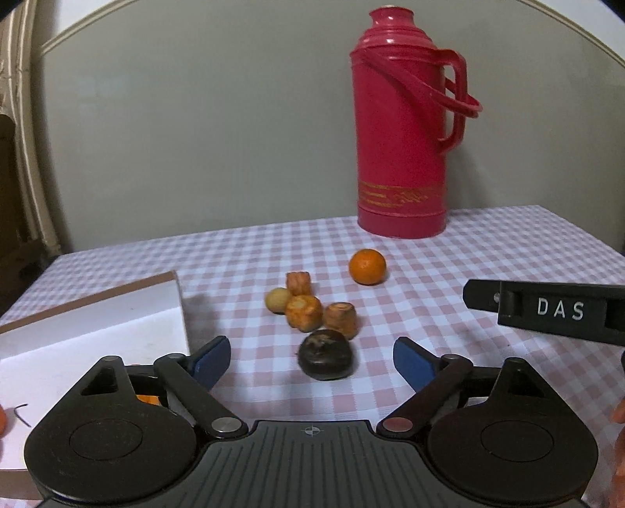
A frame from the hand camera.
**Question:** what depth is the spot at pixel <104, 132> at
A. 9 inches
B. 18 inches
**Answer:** B

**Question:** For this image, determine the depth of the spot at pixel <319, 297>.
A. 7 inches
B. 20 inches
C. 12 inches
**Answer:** C

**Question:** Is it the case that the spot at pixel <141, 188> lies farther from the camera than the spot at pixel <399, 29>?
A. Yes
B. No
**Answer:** A

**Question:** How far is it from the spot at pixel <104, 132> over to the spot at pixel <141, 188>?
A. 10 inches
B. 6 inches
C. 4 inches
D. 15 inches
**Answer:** B

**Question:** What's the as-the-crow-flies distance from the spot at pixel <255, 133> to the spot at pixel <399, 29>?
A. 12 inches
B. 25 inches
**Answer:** A

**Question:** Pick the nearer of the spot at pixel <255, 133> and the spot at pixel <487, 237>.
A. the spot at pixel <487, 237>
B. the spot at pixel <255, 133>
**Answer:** A

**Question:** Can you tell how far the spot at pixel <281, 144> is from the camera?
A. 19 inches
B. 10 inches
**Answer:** A

